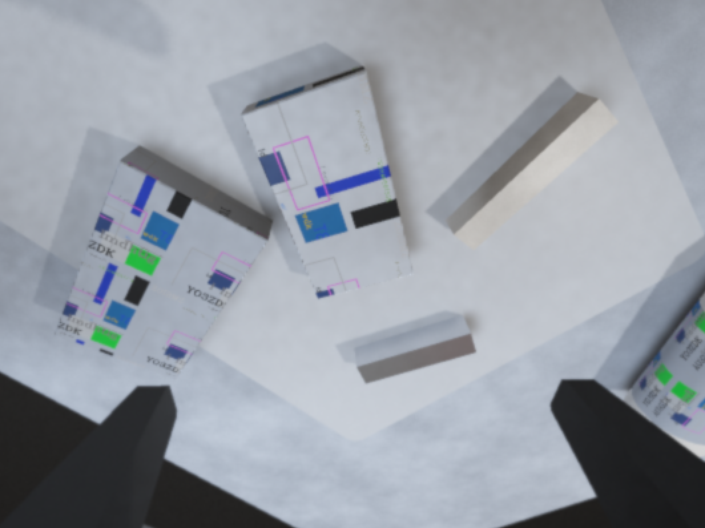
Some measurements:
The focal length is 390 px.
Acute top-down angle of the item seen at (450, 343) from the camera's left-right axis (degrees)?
21°
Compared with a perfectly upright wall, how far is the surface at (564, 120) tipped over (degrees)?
1°
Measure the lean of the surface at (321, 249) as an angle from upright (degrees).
90°
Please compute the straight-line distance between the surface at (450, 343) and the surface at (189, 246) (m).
0.19 m
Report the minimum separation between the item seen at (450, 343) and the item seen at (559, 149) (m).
0.07 m
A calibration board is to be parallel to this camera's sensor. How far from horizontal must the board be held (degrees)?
34°
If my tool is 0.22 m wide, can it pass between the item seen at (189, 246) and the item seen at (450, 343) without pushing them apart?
No
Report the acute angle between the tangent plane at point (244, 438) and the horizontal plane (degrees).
0°
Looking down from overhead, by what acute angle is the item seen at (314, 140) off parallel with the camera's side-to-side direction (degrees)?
75°
